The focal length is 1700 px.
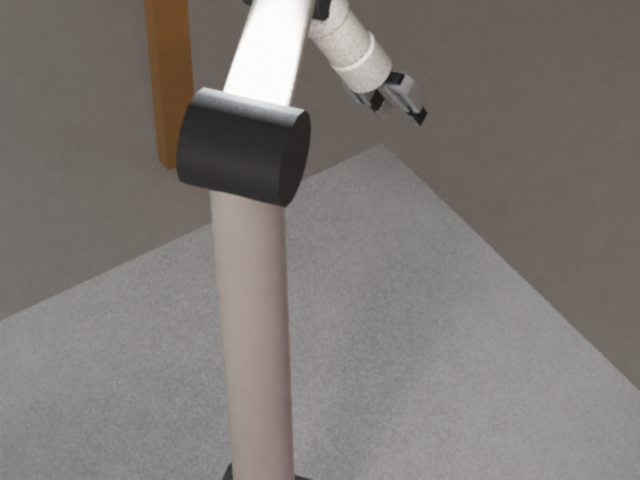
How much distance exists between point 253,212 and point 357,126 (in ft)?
7.13

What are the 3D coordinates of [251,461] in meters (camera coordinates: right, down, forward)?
(-0.067, 0.216, 1.656)

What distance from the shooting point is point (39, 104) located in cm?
360.3

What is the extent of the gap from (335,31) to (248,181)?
20.68 inches

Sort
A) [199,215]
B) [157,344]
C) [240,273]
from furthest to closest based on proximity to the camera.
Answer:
[199,215] > [157,344] > [240,273]

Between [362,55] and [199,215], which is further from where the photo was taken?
[199,215]

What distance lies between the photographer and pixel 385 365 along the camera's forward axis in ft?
7.03

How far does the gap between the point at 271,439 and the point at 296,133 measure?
1.276 feet

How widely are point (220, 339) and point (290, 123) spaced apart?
2.837 feet

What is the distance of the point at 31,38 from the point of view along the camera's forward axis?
12.327ft

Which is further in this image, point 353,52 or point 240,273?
point 353,52

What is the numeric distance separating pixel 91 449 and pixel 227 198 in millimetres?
751

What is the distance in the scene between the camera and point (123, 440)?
6.761ft

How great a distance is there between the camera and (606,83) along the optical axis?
3.65m

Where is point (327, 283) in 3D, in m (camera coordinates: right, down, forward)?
(0.010, 0.058, 2.242)

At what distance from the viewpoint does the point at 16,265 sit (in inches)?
128.94

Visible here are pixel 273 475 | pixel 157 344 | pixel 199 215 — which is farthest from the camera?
pixel 199 215

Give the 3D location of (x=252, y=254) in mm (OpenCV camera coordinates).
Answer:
(-57, 12, 1433)

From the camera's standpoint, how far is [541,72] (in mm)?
3675

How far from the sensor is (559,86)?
3.64m

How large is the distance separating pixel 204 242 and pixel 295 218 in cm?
13.1

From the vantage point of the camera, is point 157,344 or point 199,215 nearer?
point 157,344

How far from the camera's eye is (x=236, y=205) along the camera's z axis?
4.559 feet
